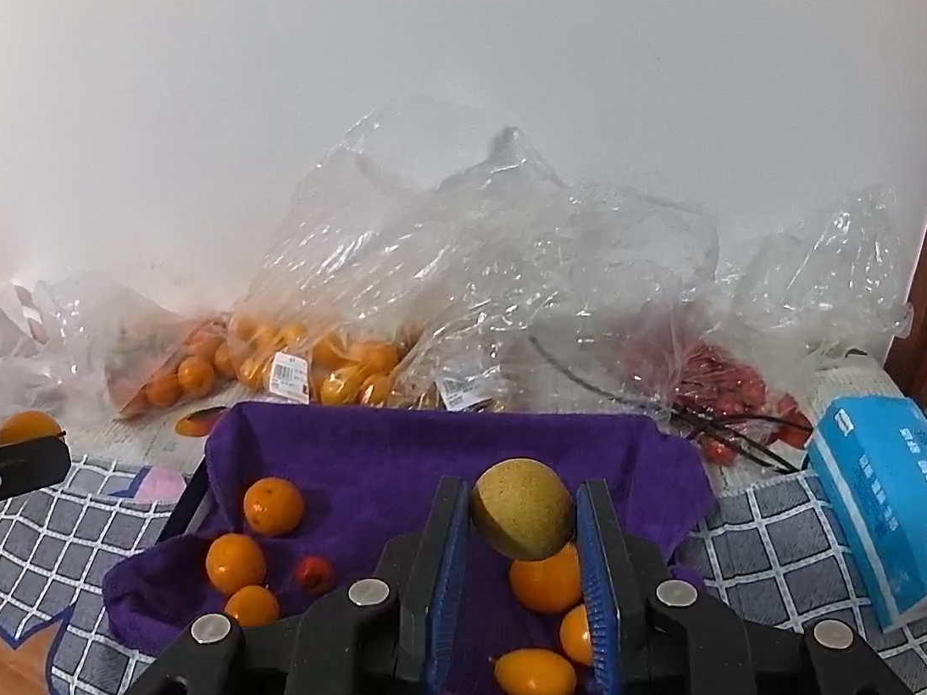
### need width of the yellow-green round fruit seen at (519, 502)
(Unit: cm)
2.2 cm

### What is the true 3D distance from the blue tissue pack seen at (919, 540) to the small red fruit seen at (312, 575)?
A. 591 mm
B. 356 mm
B. 356 mm

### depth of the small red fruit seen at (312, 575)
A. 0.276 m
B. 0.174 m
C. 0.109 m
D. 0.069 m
A. 0.276 m

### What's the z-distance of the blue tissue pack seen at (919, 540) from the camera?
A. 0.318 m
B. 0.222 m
B. 0.222 m

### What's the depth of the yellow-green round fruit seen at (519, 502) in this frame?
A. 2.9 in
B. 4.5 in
B. 4.5 in

